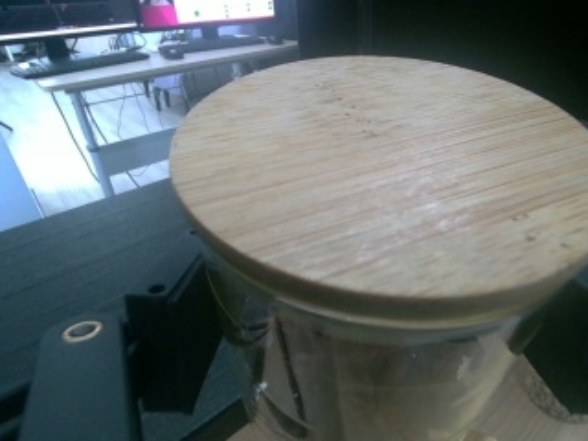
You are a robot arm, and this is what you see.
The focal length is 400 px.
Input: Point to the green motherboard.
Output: I don't see the green motherboard anywhere in the frame.
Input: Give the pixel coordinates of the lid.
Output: (394, 180)
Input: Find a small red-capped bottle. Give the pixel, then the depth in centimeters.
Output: The camera can't see the small red-capped bottle from here.
